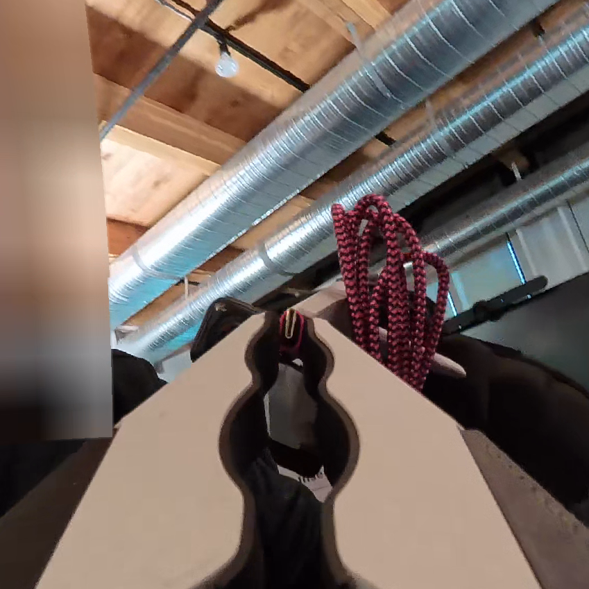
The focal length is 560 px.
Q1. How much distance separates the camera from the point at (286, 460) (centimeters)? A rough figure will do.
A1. About 23 cm

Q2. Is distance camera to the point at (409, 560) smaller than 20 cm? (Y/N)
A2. Y

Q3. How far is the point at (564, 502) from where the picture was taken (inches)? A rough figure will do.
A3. About 8 in

